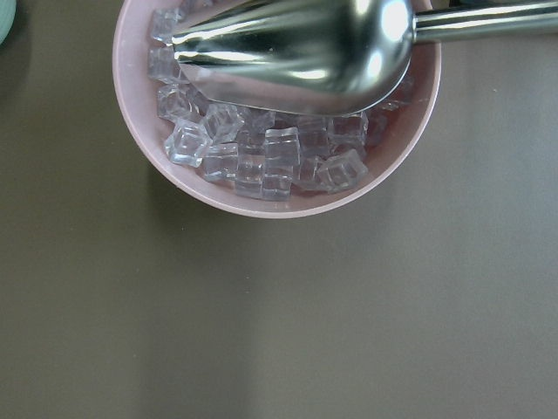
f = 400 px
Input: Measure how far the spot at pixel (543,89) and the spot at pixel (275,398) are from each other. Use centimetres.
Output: About 33.9 cm, straight-line.
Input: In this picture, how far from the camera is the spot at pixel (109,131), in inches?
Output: 13.4 in from the camera.
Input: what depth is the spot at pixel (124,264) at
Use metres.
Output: Looks like 0.330 m.
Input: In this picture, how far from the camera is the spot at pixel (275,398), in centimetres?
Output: Depth: 32.0 cm.
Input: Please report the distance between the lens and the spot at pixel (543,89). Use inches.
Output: 13.4 in.
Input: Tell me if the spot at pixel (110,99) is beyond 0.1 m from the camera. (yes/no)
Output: yes
